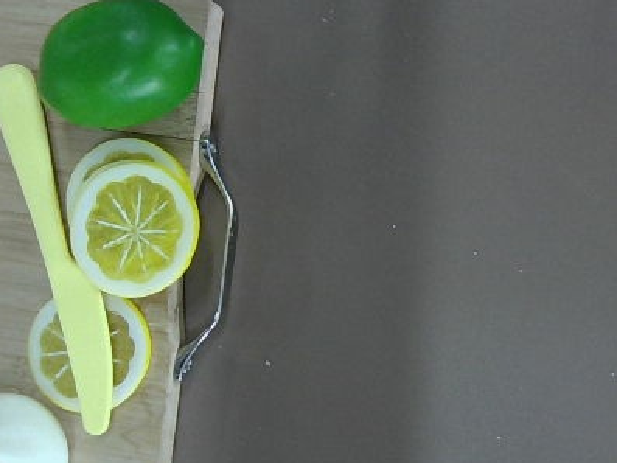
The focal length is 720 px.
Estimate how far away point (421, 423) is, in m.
0.333
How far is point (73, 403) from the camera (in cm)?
32.9
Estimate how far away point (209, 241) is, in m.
0.342
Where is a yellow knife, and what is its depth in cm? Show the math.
Pixel: (17, 104)
Endpoints: (9, 66), (109, 420)
Apparent size = √((109 − 9)² + (420 − 66)²) = 368 px
True size ≈ 16.8 cm
Depth = focal length × true size / apparent size = 720 × 16.8 / 368 = 32.9 cm
